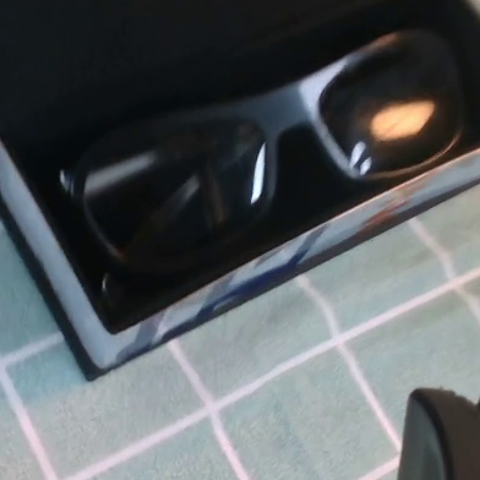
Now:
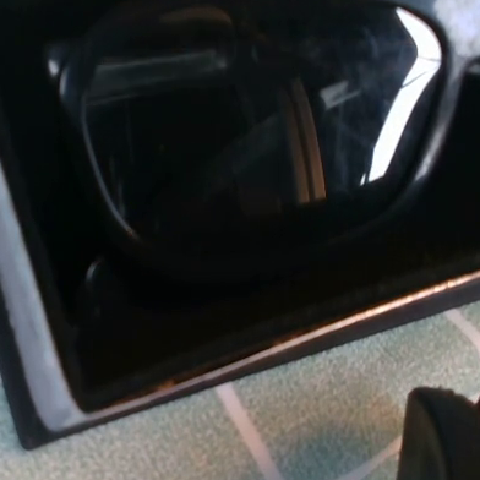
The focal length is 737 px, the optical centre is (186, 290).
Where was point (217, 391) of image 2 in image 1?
[170, 346]
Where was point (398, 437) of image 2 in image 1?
[277, 366]
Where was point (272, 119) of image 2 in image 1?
[168, 193]
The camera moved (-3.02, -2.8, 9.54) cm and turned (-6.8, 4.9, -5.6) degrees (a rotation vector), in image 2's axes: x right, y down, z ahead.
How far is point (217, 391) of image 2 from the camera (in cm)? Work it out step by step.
Same point in image 1: (170, 346)
Lens distortion: small
With the camera's turn undone = (170, 346) rotated by (6.8, -4.9, 5.6) degrees = (106, 254)
Parallax in y = 254 - 391 = -137 px
Pixels from centre = 254 - 290 = -36 px
Depth = (focal length · move down - pixels from centre · move ahead) / parallax = (737 · (-2.8) - (-36) · 9.54) / (-137) = (-2063.6 - (-343.44)) / (-137) = -1720.16 / (-137) = 12.6 cm
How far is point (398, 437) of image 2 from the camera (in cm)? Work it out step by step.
Same point in image 1: (277, 366)
Lens distortion: small
With the camera's turn undone = (277, 366) rotated by (6.8, -4.9, 5.6) degrees = (210, 283)
Parallax in x = 210 - 398 = -188 px
Pixels from centre = 210 - 186 = 24 px
Depth = (focal length · move right - pixels from centre · move ahead) / parallax = (737 · (-3.02) - 24 · 9.54) / (-188) = (-2225.74 - 228.96) / (-188) = -2454.7 / (-188) = 13.1 cm
